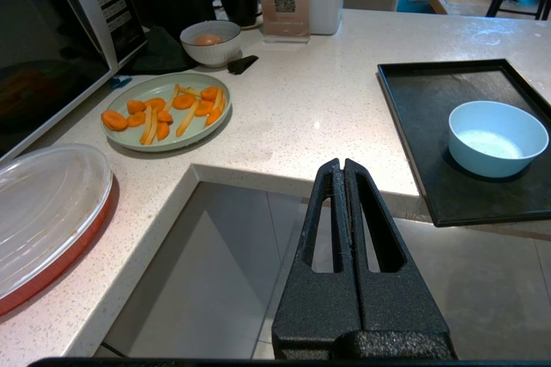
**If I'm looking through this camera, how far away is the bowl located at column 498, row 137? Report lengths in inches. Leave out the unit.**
18.6

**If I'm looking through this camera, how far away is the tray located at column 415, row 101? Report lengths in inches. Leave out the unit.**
21.5

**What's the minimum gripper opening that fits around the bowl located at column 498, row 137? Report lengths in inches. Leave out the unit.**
4.8

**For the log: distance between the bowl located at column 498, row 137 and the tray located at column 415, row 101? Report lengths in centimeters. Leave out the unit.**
14.1

